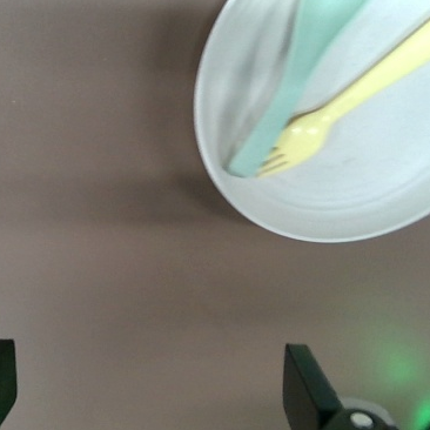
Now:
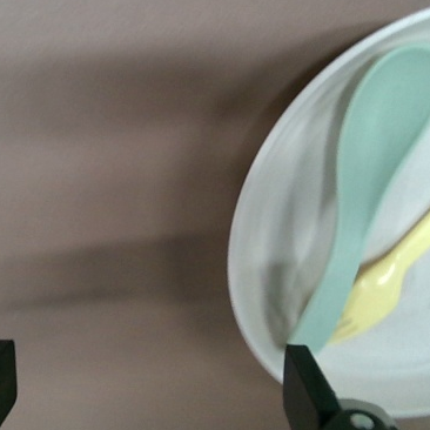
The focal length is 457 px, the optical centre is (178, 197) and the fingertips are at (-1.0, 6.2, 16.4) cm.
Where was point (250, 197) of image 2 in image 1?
[222, 31]
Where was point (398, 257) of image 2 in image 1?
[327, 114]
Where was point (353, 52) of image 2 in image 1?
out of view
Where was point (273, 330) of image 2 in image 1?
[221, 155]
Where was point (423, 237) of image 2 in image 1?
[349, 100]
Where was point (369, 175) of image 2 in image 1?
[317, 34]
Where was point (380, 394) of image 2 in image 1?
[290, 224]
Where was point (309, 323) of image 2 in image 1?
[244, 154]
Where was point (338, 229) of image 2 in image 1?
[284, 77]
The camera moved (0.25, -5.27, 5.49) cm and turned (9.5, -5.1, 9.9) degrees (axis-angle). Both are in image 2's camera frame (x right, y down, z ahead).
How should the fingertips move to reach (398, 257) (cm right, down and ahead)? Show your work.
In image 1: (327, 114)
Lens distortion: small
Corrected for the turn = (327, 114) rotated by (-9.5, 5.1, -9.9) degrees = (359, 161)
Parallax in y = 161 − 257 = -96 px
Pixels from centre = 161 − 197 = -36 px
Depth = (focal length × move down − pixels from centre × move ahead) ÷ parallax = (457 × (-5.27) − (-36) × 5.49) ÷ (-96) = (-2408.39 − (-197.64)) ÷ (-96) = -2210.75 ÷ (-96) = 23.0 cm
Right of the camera ≈ 11.2 cm
Down from the camera ≈ 3.1 cm
From the fingertips = (right, down, depth) − fingertips = (11.2, 3.1, 23.0) − (-1.0, 6.2, 16.4) = (12.2, -3.1, 6.6) cm
Is that point where the fingertips would close? no
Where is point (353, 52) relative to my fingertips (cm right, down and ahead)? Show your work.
In image 1: out of view, so can't triangulate
Estimated depth ≈ 17.2 cm
Right of the camera = (x − centre x) × depth ÷ focal length = (353 − 178) × 17.2 ÷ 457 = 6.6 cm
Down from the camera = (y − centre y) × depth ÷ focal length = (52 − 197) × 17.2 ÷ 457 = -5.5 cm
From the fingertips = (right, down, depth) − fingertips = (6.6, -5.5, 17.2) − (-1.0, 6.2, 16.4) = (7.6, -11.7, 0.8) cm
Is that point where the fingertips would close? no
